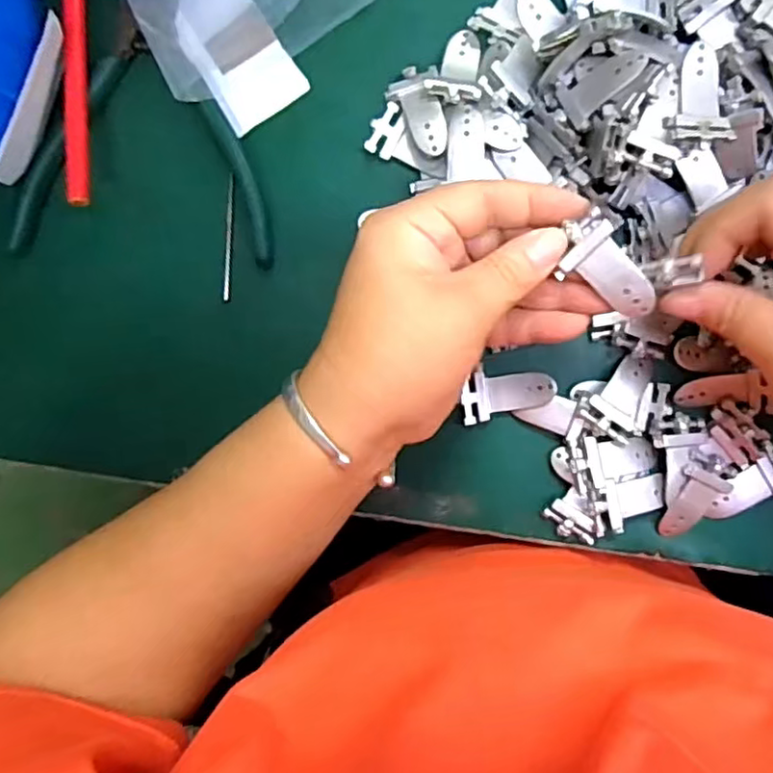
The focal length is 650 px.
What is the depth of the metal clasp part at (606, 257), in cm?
24.8
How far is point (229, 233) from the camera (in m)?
0.311
